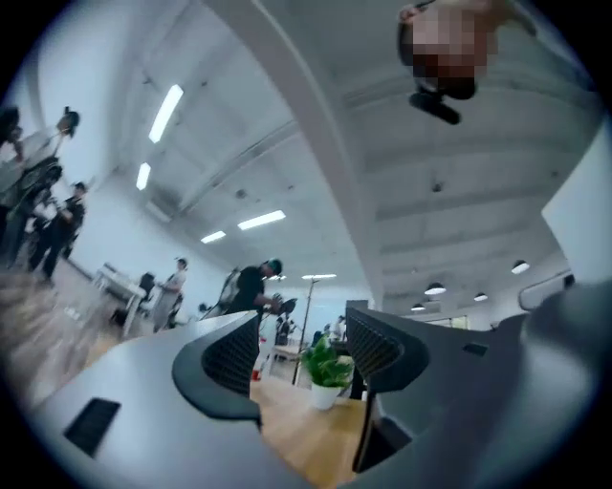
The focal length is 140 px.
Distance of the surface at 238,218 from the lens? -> It's about 4.14 metres away.
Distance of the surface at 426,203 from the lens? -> It's about 2.54 metres away.
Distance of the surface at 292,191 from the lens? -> It's about 3.07 metres away.
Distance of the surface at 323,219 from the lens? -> It's about 3.62 metres away.
